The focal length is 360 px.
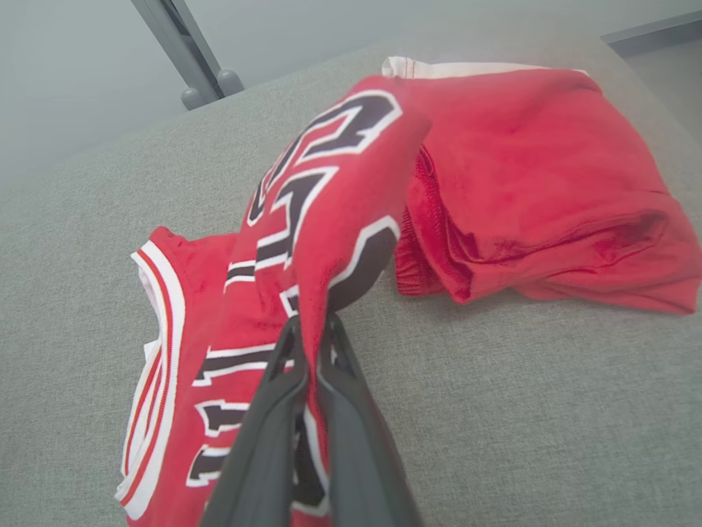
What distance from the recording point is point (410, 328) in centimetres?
20.1

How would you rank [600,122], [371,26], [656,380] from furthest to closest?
1. [371,26]
2. [600,122]
3. [656,380]

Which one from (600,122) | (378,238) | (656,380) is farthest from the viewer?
(600,122)

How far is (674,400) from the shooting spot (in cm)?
16.2

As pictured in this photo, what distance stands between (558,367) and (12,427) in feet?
1.174

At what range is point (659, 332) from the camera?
0.176 metres

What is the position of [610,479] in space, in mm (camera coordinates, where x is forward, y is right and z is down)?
(153, 109, 91)

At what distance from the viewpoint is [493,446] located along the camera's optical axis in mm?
167

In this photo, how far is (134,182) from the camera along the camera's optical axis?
13.17 inches

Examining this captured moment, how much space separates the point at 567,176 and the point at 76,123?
823mm

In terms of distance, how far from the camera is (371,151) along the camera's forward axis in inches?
3.74

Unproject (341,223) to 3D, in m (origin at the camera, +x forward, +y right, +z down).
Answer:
(0.090, -0.003, -0.010)

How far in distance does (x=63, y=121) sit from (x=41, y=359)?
0.621 m

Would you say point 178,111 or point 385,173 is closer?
point 385,173

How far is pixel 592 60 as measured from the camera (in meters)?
0.285

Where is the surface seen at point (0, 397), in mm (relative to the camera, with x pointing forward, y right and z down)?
(238, -274, 104)

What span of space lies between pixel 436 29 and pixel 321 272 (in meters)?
0.355

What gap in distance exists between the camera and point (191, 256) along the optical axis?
8.41 inches

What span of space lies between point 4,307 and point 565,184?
17.25 inches

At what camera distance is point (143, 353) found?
23.0 centimetres

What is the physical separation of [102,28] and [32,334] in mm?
543

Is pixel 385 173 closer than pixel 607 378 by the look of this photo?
Yes
